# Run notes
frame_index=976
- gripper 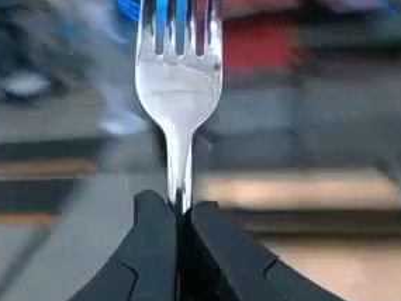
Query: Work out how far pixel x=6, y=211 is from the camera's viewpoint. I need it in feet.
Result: 8.0
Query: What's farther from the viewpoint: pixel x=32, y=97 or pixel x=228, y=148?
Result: pixel x=32, y=97
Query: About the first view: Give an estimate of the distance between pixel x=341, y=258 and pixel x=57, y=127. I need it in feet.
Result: 10.2
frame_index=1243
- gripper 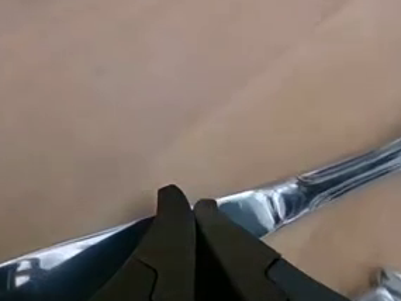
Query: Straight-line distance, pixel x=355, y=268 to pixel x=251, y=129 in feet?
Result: 0.2
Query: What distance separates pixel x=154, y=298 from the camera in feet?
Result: 0.2
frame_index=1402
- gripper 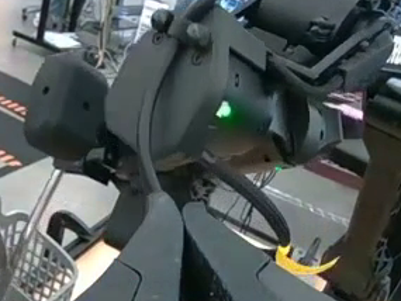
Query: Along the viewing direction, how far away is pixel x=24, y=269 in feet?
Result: 1.6
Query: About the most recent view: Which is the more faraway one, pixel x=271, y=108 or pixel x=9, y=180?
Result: pixel x=9, y=180
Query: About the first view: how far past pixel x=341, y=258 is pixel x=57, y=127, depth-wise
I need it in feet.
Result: 9.2
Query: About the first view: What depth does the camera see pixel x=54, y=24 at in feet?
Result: 12.9
